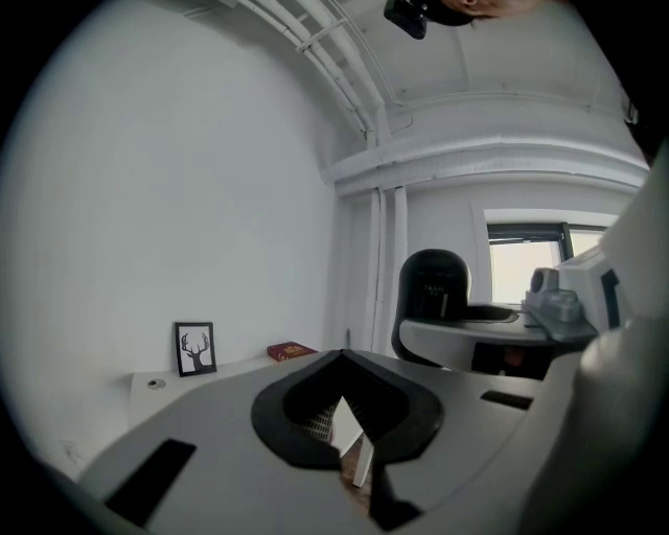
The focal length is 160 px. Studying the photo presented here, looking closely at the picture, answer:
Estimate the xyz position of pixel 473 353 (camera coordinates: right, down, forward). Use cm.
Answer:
(8.0, 5.0, 6.9)

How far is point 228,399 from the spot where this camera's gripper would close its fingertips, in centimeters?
8.3

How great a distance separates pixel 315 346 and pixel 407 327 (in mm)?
1077

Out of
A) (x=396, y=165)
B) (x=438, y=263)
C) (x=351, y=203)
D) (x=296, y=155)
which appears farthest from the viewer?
(x=351, y=203)

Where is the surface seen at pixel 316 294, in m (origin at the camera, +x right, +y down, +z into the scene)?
(-0.141, 0.173, 1.073)

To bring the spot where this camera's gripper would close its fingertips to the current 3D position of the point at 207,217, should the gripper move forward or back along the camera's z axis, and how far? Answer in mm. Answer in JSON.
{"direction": "forward", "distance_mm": 411}

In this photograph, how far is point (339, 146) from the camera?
4.428 feet

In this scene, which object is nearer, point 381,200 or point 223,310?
point 223,310

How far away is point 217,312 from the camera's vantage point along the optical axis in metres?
0.556

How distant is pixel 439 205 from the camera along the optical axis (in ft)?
3.513

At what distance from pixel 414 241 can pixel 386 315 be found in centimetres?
59.9

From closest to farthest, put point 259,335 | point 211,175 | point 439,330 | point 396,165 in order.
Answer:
point 439,330
point 211,175
point 259,335
point 396,165

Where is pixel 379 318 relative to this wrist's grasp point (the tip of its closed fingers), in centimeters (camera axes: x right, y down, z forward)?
(28.7, 28.1, 91.6)

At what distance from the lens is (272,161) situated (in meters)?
0.763

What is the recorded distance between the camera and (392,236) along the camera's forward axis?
1.117 meters

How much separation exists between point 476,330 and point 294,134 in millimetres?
1324

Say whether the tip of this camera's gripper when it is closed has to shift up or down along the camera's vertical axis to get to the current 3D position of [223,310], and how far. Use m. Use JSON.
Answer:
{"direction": "down", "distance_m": 0.124}

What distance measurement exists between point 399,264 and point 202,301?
1087mm

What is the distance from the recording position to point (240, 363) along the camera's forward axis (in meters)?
0.594

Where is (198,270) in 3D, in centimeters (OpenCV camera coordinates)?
(-53.8, 0.3, 49.7)

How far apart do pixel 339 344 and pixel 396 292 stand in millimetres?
690

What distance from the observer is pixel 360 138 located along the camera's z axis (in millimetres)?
1508

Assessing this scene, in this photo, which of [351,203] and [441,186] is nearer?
[441,186]

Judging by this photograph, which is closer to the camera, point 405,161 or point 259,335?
point 259,335

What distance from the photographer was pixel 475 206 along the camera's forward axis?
92.5 cm

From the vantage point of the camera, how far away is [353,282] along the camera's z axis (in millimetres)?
1395

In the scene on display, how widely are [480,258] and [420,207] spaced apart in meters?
0.600
